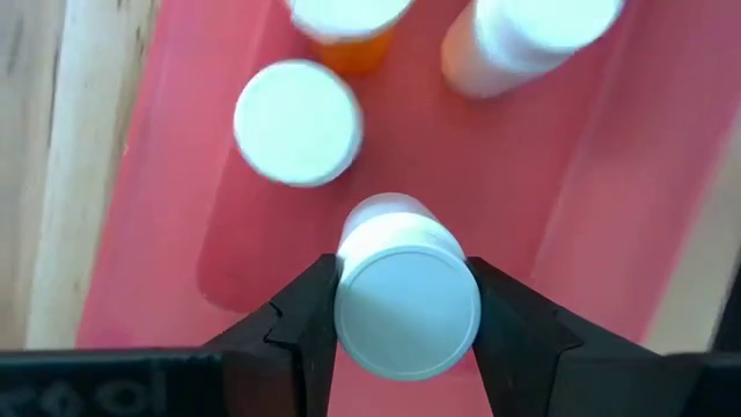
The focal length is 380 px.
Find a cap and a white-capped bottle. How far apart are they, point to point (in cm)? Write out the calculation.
Cap: pixel (405, 349), depth ≈ 9.2 cm
White-capped bottle: pixel (405, 294), depth ≈ 9.0 cm
Offset across the image ≈ 1.4 cm
Depth offset = 9.2 - 9.0 = 0.2 cm
Total distance = √(offset across the image² + depth offset²) = √(1.4² + 0.2²) = 1.4 cm
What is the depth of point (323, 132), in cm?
11.7
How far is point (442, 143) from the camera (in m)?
0.193
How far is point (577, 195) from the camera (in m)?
0.201
